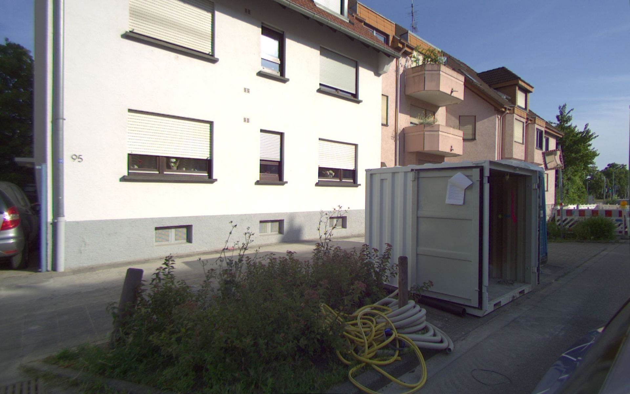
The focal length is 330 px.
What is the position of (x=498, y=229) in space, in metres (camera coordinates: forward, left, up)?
(5.68, -3.28, -0.62)

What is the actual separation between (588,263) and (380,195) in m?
5.65

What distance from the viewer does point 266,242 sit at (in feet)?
28.3

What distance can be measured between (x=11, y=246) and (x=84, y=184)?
1.46 metres

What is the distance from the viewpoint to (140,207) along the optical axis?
6.68 m

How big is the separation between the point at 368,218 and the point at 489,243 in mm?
2301

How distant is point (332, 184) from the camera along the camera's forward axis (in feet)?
33.5

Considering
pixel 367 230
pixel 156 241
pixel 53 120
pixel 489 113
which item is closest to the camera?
pixel 367 230

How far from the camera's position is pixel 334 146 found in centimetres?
1033

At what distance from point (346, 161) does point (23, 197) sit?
830 centimetres

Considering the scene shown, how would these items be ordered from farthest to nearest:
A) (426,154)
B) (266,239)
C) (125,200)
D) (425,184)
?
(426,154)
(266,239)
(125,200)
(425,184)

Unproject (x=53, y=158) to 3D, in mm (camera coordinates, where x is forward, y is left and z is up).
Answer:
(5762, 4554, 587)

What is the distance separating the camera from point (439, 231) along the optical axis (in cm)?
440

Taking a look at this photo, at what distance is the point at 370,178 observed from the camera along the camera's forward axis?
547 centimetres

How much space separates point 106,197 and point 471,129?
18590 millimetres

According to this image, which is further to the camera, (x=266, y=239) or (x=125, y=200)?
(x=266, y=239)

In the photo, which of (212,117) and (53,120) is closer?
(53,120)

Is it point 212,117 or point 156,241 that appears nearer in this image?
point 156,241

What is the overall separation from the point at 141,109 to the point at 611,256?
11.5 m

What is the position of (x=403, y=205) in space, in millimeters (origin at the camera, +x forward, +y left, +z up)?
(4960, -1417, -184)

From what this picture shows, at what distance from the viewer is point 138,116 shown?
6.70 m

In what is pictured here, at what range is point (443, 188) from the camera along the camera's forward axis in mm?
4370

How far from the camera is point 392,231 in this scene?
5.12 m
